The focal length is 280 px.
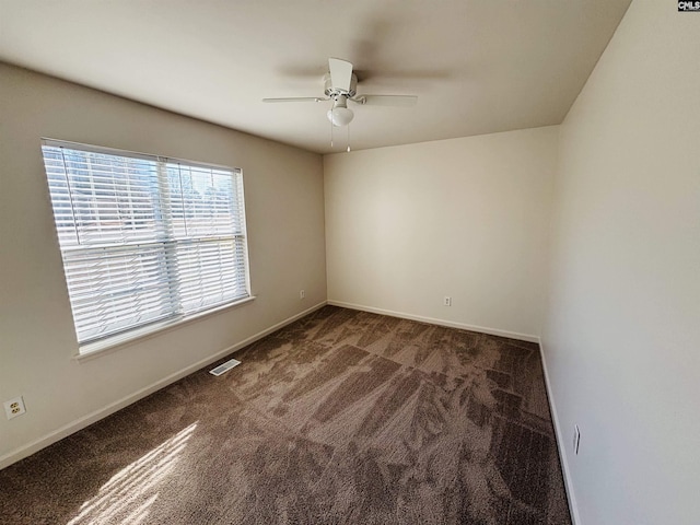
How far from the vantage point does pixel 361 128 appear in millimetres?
2881

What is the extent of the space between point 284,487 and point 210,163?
272 cm

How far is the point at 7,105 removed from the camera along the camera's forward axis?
5.32ft

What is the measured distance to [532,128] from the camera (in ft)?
9.62

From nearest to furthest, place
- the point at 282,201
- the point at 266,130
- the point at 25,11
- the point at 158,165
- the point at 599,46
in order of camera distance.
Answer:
the point at 25,11 < the point at 599,46 < the point at 158,165 < the point at 266,130 < the point at 282,201

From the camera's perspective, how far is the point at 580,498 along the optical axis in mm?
1331

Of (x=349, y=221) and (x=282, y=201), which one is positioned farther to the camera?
(x=349, y=221)

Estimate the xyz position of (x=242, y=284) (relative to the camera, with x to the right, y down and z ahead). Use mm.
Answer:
(-1257, 262, 3232)

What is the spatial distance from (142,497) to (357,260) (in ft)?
10.9

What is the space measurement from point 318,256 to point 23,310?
3.10m

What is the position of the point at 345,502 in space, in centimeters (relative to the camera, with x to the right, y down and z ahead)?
(-3, 127, 147)

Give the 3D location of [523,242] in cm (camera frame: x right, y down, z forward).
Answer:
(196, -23, 314)

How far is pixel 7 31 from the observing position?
1316mm

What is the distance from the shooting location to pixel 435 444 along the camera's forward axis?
1.83 meters

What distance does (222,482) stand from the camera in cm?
159

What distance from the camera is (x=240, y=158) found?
3006 mm

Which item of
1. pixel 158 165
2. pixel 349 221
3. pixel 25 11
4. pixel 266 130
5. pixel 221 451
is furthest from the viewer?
pixel 349 221

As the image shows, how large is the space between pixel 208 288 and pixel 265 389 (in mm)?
1198

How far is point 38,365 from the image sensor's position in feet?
5.91

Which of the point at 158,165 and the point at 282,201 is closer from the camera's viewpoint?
the point at 158,165

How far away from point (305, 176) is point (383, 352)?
2.60 meters

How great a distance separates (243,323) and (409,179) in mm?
2752

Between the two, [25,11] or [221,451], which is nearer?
[25,11]
